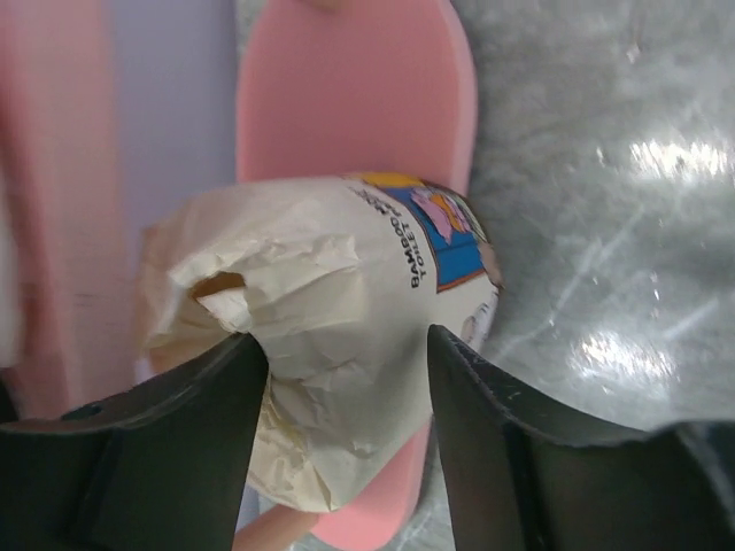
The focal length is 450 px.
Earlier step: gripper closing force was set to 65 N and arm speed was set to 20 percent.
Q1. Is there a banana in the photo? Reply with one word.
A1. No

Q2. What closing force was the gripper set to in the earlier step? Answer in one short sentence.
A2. The gripper closing force was set to 65 N.

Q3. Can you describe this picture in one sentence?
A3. Two dark gripper fingers are around a crumpled, cream-coloured paper-wrapped item with a colourful printed label, above a pink board on a shiny grey surface.

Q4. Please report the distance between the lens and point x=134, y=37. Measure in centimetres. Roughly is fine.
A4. 31

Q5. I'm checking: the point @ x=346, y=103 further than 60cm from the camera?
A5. no

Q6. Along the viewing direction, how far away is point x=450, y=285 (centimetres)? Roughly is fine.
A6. 16

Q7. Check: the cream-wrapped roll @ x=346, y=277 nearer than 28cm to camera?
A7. yes

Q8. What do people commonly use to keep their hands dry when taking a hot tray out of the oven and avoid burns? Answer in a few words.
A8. Dry oven mitts

